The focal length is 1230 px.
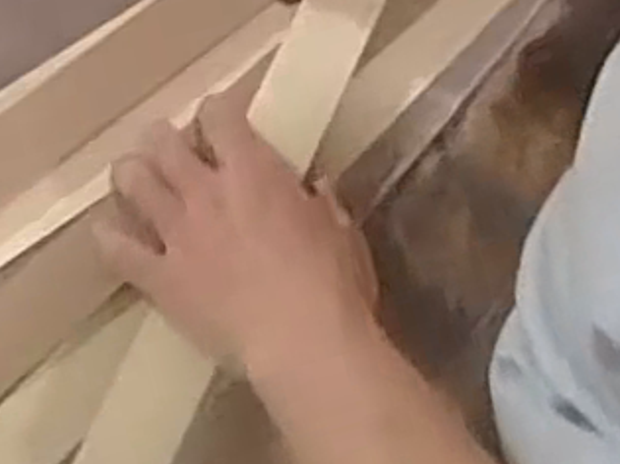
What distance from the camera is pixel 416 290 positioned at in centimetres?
57.9

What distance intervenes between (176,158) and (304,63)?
0.277ft

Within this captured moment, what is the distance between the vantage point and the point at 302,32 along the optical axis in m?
0.63

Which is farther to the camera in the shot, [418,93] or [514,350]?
[418,93]

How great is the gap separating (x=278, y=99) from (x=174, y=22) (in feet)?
0.24

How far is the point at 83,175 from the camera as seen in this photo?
610 millimetres

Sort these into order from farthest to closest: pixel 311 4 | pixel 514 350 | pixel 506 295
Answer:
pixel 311 4 → pixel 506 295 → pixel 514 350

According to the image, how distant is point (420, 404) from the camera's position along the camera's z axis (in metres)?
0.45

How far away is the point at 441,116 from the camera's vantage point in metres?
0.63

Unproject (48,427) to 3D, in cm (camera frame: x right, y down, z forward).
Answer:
(-12.1, 9.1, 56.8)

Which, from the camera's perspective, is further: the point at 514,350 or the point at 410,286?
the point at 410,286

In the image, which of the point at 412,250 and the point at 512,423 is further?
the point at 412,250

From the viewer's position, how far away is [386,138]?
61.9 cm

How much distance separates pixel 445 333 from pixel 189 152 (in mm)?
153

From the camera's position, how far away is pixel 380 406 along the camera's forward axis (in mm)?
444

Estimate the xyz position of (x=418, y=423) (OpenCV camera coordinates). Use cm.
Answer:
(3.8, 6.8, 43.9)

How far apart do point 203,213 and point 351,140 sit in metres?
0.09

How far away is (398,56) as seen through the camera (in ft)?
2.08

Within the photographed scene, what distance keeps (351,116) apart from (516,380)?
0.567 ft

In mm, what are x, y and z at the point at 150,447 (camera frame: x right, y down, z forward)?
(-70, 94, 538)

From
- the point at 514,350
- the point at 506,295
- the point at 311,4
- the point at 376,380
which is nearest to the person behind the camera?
the point at 376,380

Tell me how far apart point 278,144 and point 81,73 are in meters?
0.11

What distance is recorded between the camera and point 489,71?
638 mm
